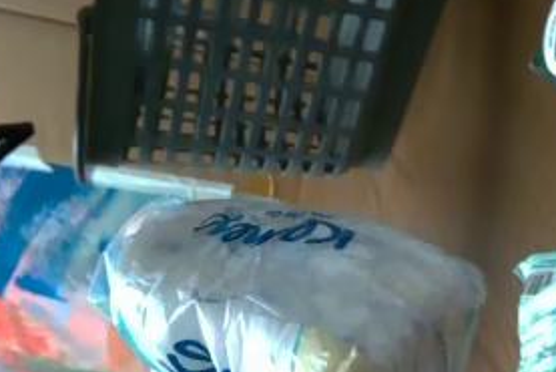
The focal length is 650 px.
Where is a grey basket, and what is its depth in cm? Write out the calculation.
Position in the image: (257, 23)
Edges: (80, 29), (429, 32)
Size in pixels = √((429 - 80)² + (32 - 29)²) = 349 px
True size ≈ 28.1 cm
Distance = focal length × true size / size in pixels = 650 × 28.1 / 349 = 52.3 cm
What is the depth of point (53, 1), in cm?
84.4
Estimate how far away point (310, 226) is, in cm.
10.1
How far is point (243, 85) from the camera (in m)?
0.543
